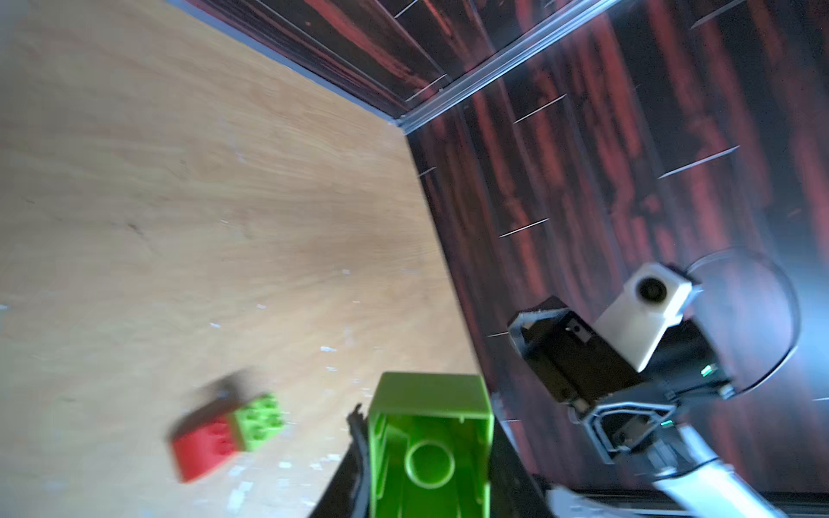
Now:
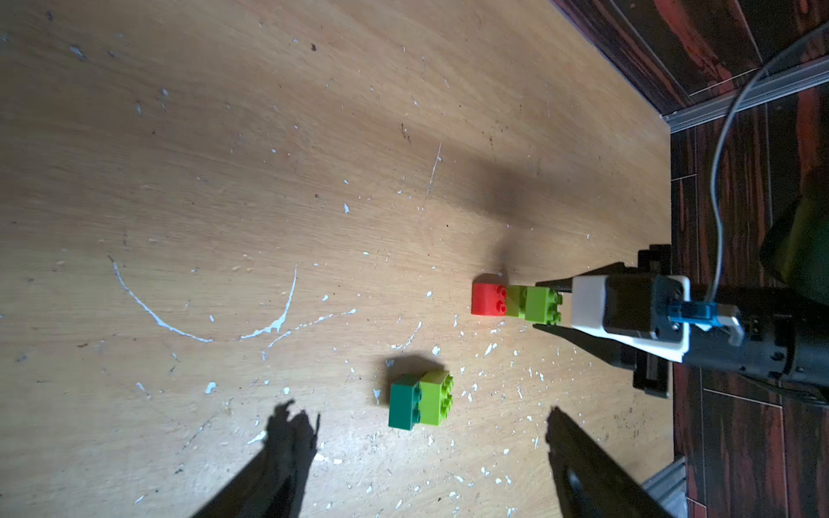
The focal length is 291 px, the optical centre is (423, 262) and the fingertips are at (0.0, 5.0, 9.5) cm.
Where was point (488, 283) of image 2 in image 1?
[201, 427]
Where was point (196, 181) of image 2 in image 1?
out of view
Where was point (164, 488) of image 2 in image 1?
out of view
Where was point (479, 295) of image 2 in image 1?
[188, 453]
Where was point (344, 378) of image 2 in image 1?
out of view
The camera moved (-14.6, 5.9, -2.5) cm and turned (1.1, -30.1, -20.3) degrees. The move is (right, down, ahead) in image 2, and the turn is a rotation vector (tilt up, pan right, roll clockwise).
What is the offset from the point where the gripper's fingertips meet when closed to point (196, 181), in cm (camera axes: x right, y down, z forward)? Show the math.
In image 1: out of view, so can't triangulate
Depth by eye: about 19.1 cm
Right of the camera: about -15.0 cm
Down from the camera: about -5.0 cm
From the fingertips = (right, down, depth) - fingertips = (-15.0, -5.0, 19.1) - (0.0, 5.0, 9.5) = (-15.0, -10.0, 9.6) cm
Would the fingertips close on that exact spot? no
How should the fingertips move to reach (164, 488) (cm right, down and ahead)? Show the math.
In image 1: out of view, so can't triangulate
Depth by eye: about 17.7 cm
Right of the camera: about -15.9 cm
Down from the camera: about 12.9 cm
From the fingertips = (right, down, depth) - fingertips = (-15.9, 12.9, 17.7) - (0.0, 5.0, 9.5) = (-15.9, 7.9, 8.2) cm
Would the fingertips close on that exact spot? no
